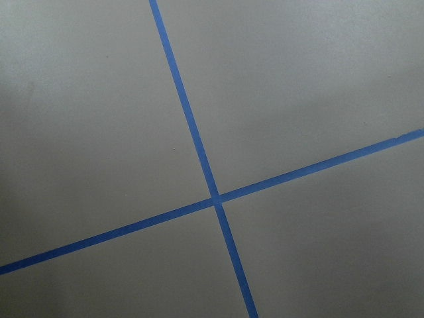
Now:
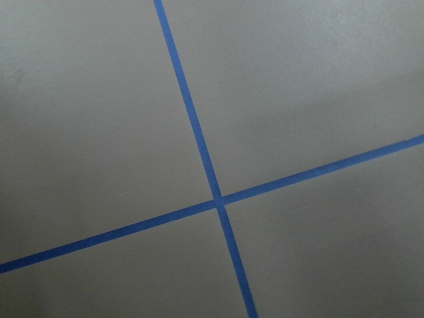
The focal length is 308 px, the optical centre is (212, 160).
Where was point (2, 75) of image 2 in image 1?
[15, 87]
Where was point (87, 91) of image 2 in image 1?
[92, 99]
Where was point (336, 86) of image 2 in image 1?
[327, 87]
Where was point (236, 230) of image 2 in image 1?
[233, 227]
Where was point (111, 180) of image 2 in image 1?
[115, 182]
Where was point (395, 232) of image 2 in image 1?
[387, 227]
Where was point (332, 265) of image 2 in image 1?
[326, 259]
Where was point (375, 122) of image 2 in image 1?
[365, 120]
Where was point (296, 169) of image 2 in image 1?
[289, 168]
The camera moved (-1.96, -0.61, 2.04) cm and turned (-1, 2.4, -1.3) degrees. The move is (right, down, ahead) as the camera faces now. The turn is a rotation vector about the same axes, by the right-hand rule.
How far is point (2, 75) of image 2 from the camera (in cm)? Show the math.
Same point in image 1: (15, 87)
Lens distortion: small
Corrected for the turn = (15, 87) rotated by (1, -2.4, 1.3) degrees = (-3, 74)
Disparity in x = -3 - 2 = -5 px, too small to triangulate
Depth by eye ≈ 38.3 cm
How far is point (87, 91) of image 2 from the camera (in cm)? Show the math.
Same point in image 1: (92, 99)
Lens distortion: small
Corrected for the turn = (92, 99) rotated by (1, -2.4, 1.3) degrees = (78, 89)
Disparity in x = 78 - 87 = -9 px, too small to triangulate
Depth by eye ≈ 37.9 cm
